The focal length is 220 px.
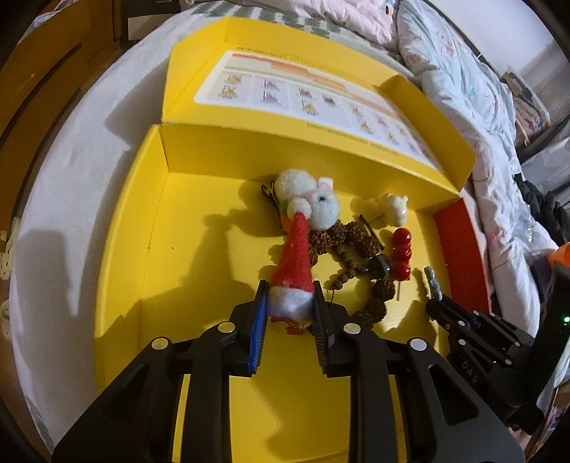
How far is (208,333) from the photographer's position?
0.238 feet

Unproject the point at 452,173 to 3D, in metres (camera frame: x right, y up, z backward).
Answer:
(0.217, 0.076, -0.220)

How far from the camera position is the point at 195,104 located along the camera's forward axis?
13.8 centimetres

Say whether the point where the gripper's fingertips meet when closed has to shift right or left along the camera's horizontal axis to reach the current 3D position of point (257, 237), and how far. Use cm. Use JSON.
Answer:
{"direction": "left", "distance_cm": 2.2}

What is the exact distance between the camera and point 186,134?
13.5 cm

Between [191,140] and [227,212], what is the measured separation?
0.207ft

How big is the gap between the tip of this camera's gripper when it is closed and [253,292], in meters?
0.03

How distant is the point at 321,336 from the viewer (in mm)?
76

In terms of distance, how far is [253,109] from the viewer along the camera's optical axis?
0.15 meters

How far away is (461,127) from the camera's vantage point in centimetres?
33.9

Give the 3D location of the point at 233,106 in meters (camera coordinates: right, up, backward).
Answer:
(-0.041, 0.097, -0.148)

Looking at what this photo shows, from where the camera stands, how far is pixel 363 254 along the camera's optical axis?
0.582 feet

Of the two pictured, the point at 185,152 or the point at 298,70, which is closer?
the point at 185,152

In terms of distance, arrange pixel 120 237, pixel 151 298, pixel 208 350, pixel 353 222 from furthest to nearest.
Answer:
pixel 353 222
pixel 151 298
pixel 120 237
pixel 208 350

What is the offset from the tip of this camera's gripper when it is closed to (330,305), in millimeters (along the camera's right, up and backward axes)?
(20, 1, 35)

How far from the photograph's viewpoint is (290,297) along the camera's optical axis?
0.333 feet

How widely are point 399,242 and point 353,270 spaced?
2.38 inches

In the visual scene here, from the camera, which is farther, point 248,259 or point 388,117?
point 388,117

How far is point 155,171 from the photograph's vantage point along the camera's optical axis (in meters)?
0.14

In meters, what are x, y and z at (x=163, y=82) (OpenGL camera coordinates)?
(-0.142, 0.174, -0.182)

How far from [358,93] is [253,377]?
13.49 inches

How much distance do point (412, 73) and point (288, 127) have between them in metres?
0.65

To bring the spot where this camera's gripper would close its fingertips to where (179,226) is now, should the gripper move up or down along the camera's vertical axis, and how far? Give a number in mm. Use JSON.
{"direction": "up", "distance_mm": 39}

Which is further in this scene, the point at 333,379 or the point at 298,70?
the point at 298,70

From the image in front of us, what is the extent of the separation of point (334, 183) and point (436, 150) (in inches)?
7.47

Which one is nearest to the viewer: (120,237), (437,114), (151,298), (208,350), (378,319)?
(208,350)

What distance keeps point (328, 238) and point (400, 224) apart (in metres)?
0.08
